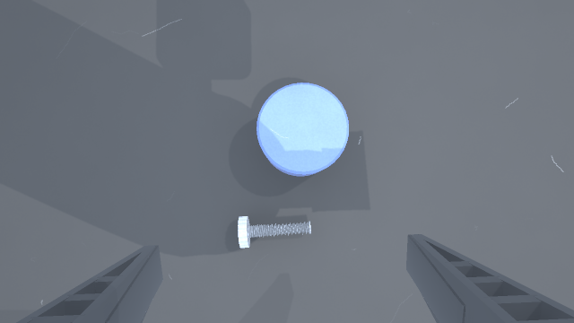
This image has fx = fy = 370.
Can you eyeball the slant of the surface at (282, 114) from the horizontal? 0°
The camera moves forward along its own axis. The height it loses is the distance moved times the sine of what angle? 86°
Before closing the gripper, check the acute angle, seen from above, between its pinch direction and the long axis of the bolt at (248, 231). 2°
